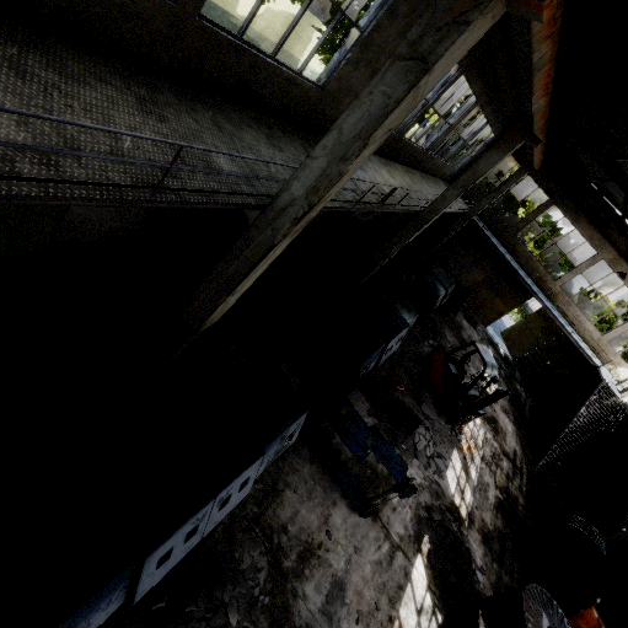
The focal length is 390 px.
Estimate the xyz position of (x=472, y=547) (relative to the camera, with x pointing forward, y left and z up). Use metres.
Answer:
(11.00, -4.47, -6.57)

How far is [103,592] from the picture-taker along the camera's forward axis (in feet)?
12.7

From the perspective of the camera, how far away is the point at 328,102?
913 cm

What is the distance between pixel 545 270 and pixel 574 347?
4973 millimetres

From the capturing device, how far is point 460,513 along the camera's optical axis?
11.6 meters

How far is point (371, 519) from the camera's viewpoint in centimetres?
908

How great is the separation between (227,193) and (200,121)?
1.80m

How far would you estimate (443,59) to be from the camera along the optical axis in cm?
421

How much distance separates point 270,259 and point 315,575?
5862 millimetres

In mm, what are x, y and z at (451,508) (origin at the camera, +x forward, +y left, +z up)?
(11444, -4030, -5676)

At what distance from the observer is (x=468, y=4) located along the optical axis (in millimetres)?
3939

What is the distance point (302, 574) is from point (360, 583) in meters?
1.49

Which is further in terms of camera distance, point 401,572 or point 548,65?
point 401,572

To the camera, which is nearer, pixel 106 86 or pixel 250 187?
pixel 106 86

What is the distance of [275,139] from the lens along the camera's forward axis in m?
7.56

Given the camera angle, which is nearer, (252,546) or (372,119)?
(372,119)

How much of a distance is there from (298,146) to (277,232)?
3495mm

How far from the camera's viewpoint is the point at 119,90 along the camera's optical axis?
4.80m

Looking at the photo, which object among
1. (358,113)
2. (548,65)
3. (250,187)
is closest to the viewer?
(358,113)

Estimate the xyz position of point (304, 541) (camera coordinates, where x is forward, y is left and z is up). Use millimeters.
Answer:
(7575, 189, -4373)

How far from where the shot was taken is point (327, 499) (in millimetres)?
8563

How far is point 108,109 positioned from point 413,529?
34.5ft

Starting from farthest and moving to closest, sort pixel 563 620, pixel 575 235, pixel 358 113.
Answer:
pixel 575 235 > pixel 563 620 > pixel 358 113
